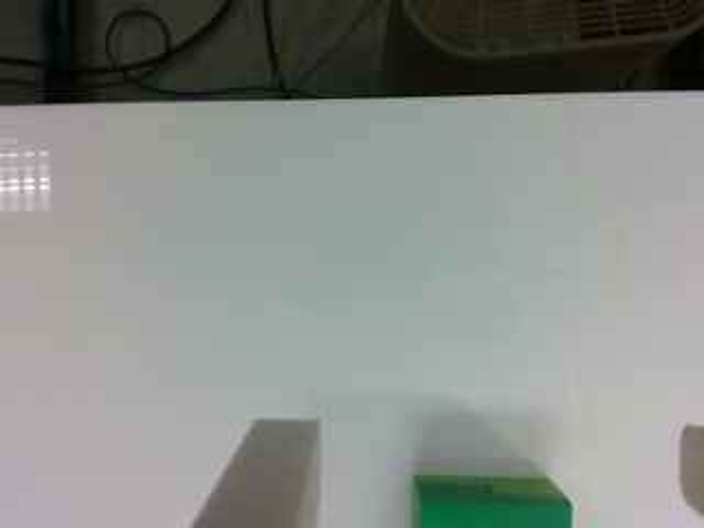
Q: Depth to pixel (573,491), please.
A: 295 millimeters
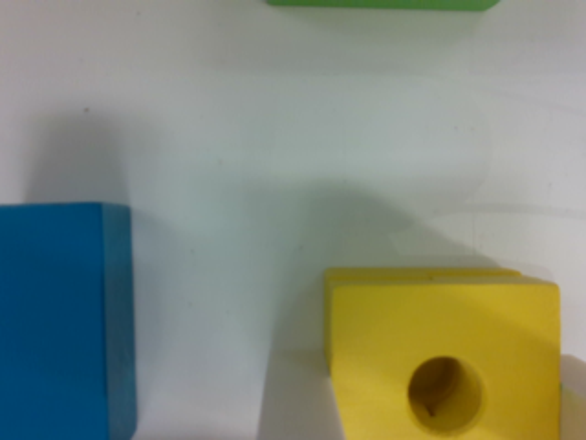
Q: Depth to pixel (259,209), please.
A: 149 millimeters
